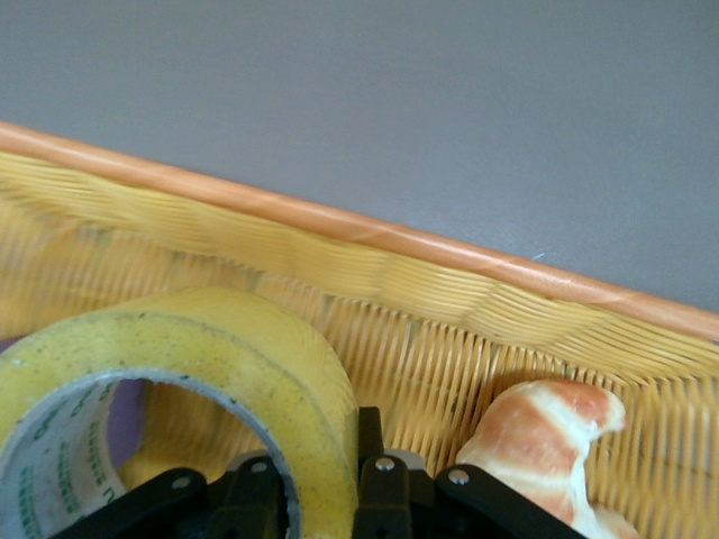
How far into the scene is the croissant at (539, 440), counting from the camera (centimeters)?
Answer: ~19.0 cm
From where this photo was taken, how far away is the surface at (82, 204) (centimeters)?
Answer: ~20.4 cm
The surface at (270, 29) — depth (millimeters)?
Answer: ~238 mm
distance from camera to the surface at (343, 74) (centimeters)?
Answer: ~23.7 cm
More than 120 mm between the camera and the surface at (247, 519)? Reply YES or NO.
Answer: NO
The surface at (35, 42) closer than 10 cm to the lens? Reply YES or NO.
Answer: NO
